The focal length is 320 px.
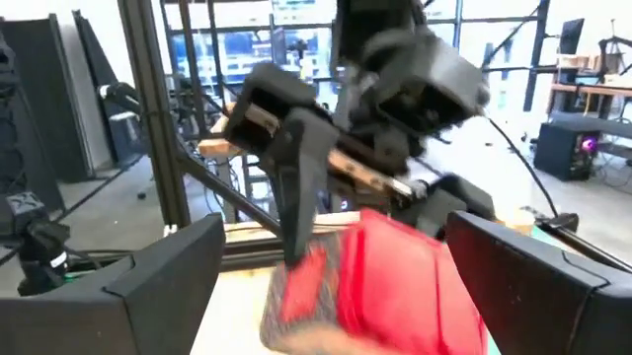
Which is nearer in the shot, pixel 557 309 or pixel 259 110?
pixel 557 309

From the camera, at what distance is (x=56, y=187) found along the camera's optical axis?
2.87 m

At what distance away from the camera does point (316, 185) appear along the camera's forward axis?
171mm

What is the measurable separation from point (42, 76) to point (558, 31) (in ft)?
17.64

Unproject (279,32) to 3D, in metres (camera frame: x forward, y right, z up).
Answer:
(3.297, -0.347, 1.478)

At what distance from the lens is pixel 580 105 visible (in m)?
3.23

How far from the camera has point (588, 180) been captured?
9.866 feet

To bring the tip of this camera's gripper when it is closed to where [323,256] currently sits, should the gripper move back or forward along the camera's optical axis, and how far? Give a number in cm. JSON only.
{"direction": "forward", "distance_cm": 2.4}

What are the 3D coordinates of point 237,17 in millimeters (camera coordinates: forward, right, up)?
(3254, -776, 1613)

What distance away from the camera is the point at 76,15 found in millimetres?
3229

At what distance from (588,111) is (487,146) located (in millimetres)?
1032

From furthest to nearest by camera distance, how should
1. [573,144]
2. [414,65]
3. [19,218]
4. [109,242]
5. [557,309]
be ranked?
[573,144] > [109,242] > [19,218] > [414,65] > [557,309]

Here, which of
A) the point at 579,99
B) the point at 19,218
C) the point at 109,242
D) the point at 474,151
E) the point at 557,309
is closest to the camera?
the point at 557,309

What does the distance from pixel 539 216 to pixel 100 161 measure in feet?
13.39

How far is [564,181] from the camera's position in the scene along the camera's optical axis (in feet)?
9.97

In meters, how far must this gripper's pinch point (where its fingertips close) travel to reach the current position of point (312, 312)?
0.04

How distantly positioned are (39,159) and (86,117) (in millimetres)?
770

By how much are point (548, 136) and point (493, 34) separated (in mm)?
1647

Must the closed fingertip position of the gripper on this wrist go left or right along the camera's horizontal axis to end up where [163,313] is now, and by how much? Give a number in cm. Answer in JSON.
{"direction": "left", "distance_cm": 4.4}

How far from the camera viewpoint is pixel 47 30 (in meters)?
2.93

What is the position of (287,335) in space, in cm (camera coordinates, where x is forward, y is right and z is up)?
(13.3, -1.1, -6.7)

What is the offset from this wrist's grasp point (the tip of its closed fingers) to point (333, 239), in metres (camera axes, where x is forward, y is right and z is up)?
(0.024, -0.002, -0.008)

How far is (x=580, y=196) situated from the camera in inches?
106.42

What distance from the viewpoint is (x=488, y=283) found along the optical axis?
9.5 centimetres

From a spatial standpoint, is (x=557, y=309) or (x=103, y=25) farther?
(x=103, y=25)

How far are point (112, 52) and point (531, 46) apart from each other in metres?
4.93
